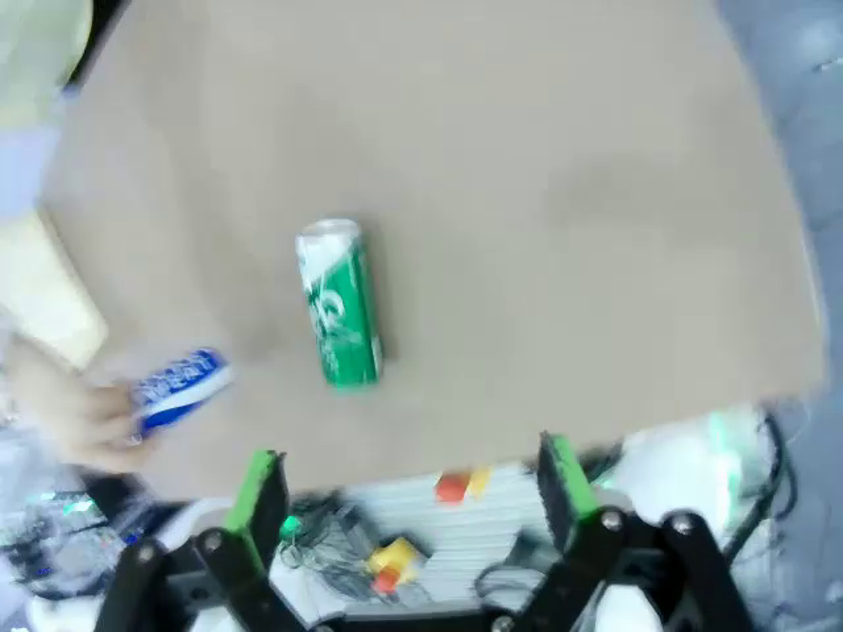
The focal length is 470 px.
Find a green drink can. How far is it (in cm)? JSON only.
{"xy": [329, 246], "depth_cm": 33.2}
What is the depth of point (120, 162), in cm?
45.0
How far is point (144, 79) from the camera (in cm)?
37.9
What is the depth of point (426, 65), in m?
0.283
